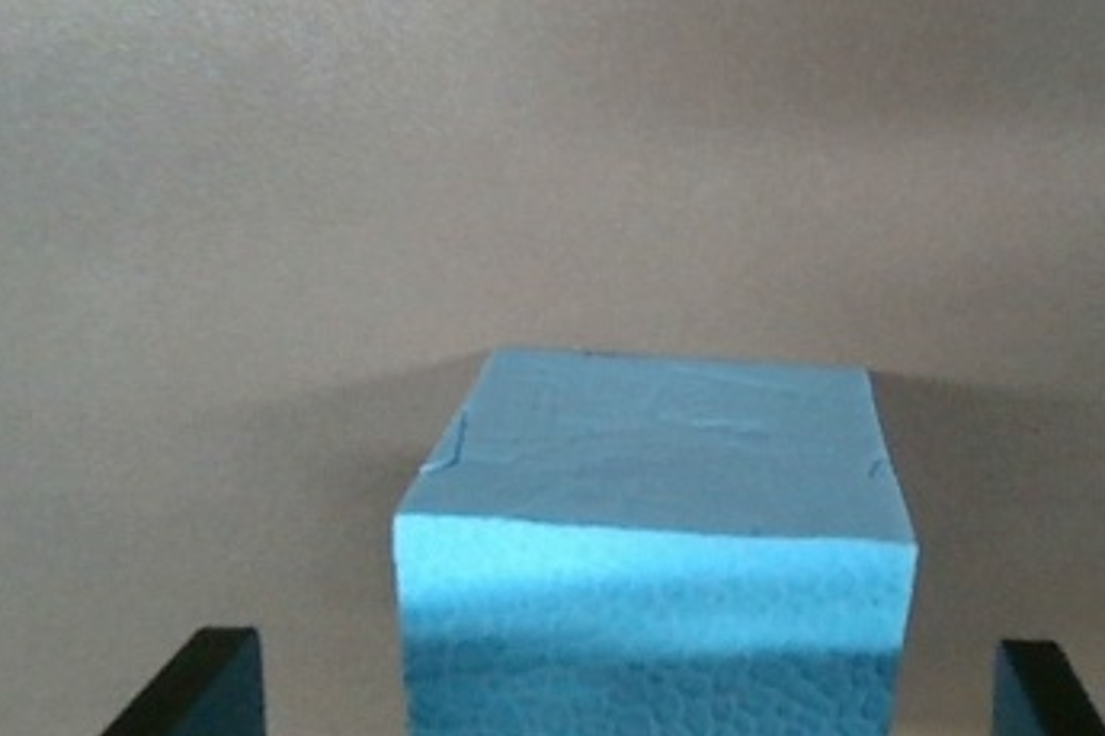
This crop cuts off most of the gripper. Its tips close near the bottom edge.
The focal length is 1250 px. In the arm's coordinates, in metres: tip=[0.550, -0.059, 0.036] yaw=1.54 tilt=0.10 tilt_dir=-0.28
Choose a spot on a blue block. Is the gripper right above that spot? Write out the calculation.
Blue block: pixel (642, 728)
Going straight down, the gripper lands at: (630, 713)
Error right in the image ~ 0.004 m
Error up in the image ~ 0.012 m
Image right, in the arm's axes = (cos(yaw), sin(yaw)) = (cos(1.54), sin(1.54)) = (0.031, 1.000)
Image up, in the arm's axes = (-sin(yaw), cos(yaw)) = (-1.000, 0.031)
Move = error right * image right + error up * image up = 0.004 * (0.031, 1.000) + 0.012 * (-1.000, 0.031) = (-0.012, 0.004) m
Goal = tip + move = (0.550, -0.059) + (-0.012, 0.004) = (0.538, -0.055) m
Length of the move = sqrt((-0.012)**2 + 0.004**2) = 0.013 m
Lined up (within 0.02 m)? 0.013 < 0.02, so yes
